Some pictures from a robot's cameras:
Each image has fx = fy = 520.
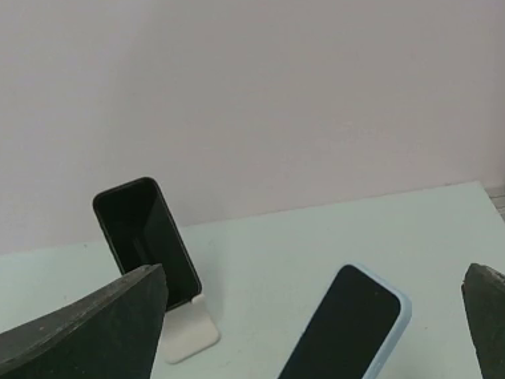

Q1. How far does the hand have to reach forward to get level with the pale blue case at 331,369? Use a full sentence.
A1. Measured along the approach axis, the fingertips are short of the pale blue case at 331,369 by 6.8 cm.

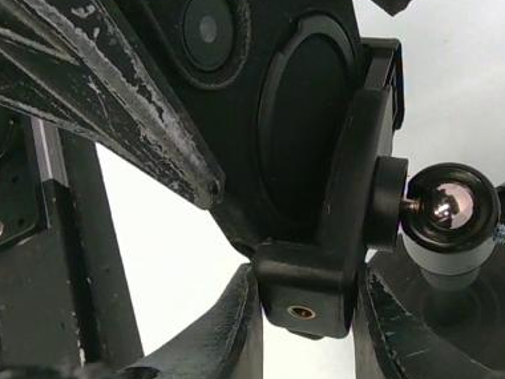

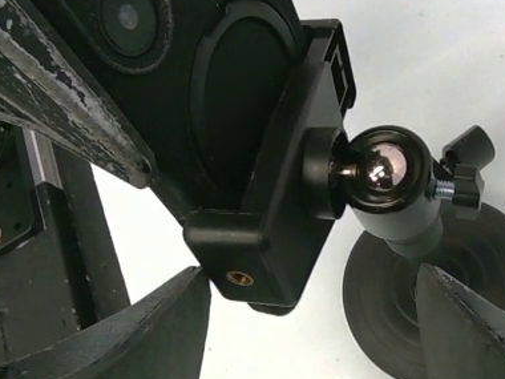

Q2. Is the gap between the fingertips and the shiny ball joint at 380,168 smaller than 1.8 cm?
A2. No

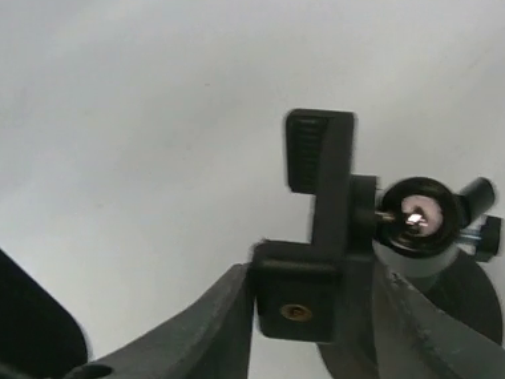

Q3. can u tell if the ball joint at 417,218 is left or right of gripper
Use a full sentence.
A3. The side of the gripper that the ball joint at 417,218 is on is the right.

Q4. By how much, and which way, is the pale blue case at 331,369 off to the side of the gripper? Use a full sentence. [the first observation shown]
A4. The off-center distance of the pale blue case at 331,369 from the gripper centerline is 1.2 cm right.

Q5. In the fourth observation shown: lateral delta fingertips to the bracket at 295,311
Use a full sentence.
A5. The off-center distance of the bracket at 295,311 from the gripper centerline is 0.5 cm left.

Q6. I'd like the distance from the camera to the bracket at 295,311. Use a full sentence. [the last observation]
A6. The range from the camera to the bracket at 295,311 is 14.7 cm.

